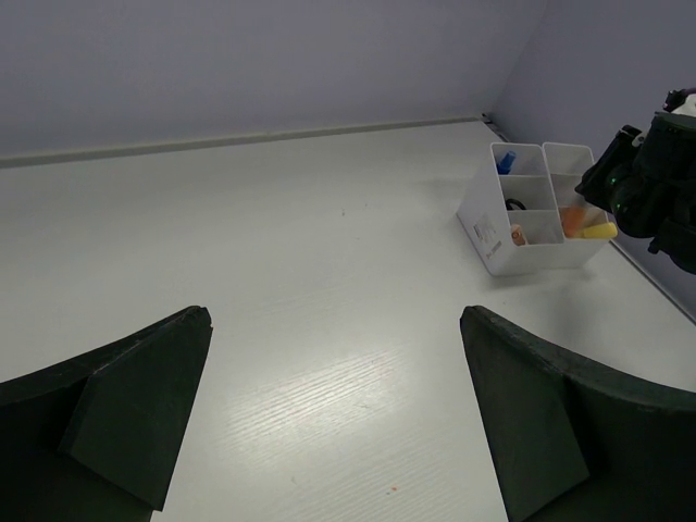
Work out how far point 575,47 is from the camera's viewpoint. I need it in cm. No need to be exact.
about 80 centimetres

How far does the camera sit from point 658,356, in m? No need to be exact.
about 0.61 metres

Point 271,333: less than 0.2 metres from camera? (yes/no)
no

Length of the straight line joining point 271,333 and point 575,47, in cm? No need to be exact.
about 78 centimetres

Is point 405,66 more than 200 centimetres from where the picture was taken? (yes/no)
no

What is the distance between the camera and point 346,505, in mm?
about 394 millimetres

